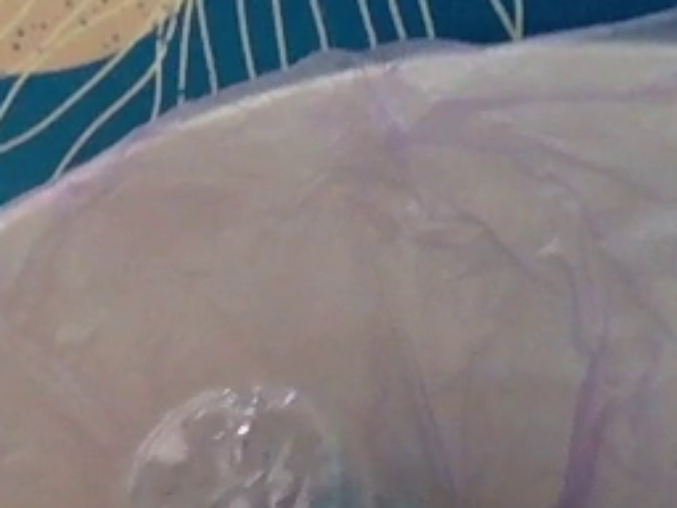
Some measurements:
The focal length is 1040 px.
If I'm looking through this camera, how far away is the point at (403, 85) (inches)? Roughly 8.8 inches.
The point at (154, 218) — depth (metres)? Roughly 0.233 metres.
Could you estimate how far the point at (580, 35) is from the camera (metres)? Roughly 0.217 metres.
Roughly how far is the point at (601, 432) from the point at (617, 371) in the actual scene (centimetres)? Roughly 2.4 centimetres.
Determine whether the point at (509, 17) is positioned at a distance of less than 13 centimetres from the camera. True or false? False.
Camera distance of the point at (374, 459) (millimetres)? Roughly 298 millimetres.
